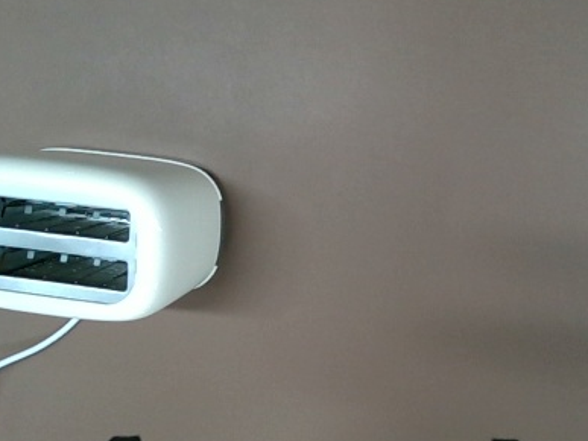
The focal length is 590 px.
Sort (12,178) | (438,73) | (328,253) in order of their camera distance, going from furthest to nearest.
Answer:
(328,253) > (438,73) > (12,178)

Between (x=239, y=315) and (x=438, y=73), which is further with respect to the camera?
(x=239, y=315)

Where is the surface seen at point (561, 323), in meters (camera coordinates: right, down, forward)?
(0.283, 0.108, 0.594)

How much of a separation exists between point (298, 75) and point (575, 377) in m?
0.43

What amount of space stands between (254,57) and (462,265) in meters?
0.31

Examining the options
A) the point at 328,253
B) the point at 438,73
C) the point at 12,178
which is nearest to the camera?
the point at 12,178

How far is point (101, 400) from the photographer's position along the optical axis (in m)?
0.70

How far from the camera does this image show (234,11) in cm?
61.9

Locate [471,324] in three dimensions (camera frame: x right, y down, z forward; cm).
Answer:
(19.1, 11.1, 61.1)

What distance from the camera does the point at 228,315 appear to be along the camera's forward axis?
0.66m

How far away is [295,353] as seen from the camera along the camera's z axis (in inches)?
25.56

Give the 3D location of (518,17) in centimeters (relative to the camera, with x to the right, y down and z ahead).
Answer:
(22.2, -20.0, 57.0)

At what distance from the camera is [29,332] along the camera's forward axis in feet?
2.30

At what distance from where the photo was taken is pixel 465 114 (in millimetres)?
589

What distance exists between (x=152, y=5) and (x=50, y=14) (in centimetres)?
11.1

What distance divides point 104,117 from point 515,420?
0.55 metres

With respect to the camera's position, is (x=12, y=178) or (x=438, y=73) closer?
(x=12, y=178)

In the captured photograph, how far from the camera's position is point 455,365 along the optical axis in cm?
61.9

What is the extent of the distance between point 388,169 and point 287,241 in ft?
0.43

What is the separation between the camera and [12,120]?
2.213 ft

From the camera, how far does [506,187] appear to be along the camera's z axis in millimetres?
590

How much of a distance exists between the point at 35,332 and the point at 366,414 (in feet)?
1.28
